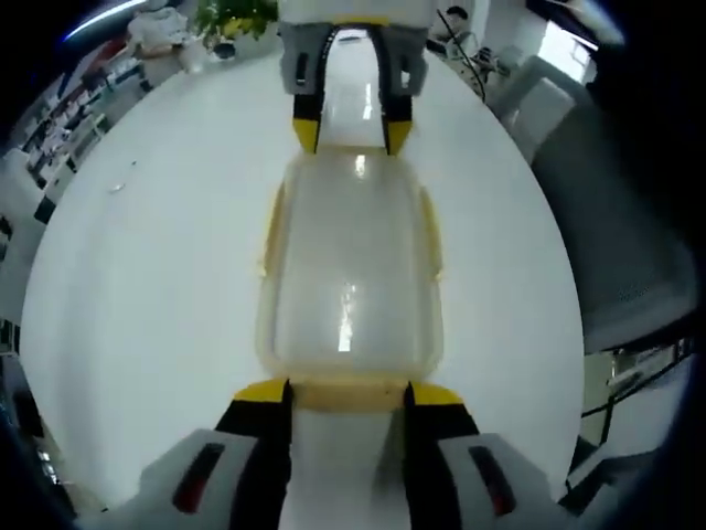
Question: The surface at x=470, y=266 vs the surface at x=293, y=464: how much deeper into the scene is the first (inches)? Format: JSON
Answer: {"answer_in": 2.1}

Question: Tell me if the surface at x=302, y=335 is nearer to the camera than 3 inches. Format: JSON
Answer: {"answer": false}

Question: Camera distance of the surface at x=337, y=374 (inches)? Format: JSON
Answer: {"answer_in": 4.8}

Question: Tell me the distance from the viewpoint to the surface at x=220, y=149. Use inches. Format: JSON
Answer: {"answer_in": 8.3}

